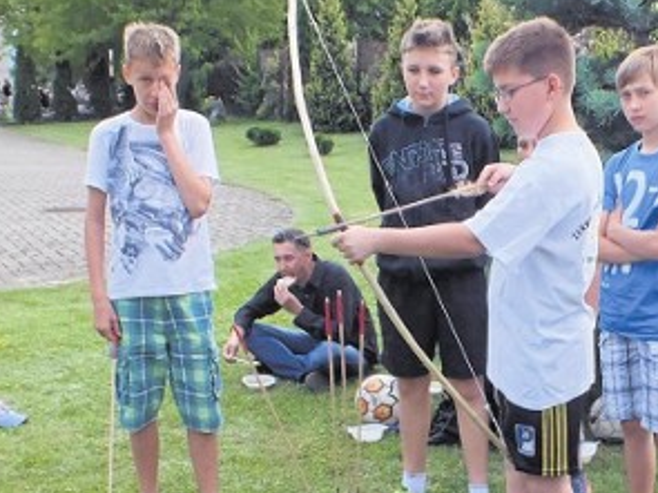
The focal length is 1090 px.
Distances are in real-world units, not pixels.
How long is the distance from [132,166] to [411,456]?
5.45 ft

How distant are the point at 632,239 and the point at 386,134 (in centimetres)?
118

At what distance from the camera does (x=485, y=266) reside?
466 centimetres

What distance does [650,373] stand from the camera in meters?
3.86

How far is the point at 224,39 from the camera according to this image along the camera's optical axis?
136ft

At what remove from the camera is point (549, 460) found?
3210 millimetres

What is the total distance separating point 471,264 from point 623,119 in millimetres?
1477

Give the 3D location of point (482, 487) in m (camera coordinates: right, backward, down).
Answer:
(0.63, -4.43, 0.99)

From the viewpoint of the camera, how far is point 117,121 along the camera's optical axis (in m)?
4.21

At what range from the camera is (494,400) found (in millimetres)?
4873

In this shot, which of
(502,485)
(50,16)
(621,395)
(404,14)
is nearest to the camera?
(621,395)

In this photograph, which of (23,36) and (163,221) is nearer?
(163,221)

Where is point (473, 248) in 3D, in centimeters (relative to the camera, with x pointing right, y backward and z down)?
(40, -301, 1)

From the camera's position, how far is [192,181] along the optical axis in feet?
13.4

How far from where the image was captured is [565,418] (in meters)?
3.23

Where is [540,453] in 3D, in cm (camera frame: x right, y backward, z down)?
(64, -321, 62)

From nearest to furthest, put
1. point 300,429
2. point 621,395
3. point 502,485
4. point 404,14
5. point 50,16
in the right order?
point 621,395, point 502,485, point 300,429, point 404,14, point 50,16

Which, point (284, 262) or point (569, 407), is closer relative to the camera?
point (569, 407)

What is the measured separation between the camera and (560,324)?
126 inches

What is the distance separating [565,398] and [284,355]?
3714 mm

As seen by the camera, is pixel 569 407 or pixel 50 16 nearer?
pixel 569 407

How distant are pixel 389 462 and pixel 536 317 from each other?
229 centimetres

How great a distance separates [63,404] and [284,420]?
1.32 meters
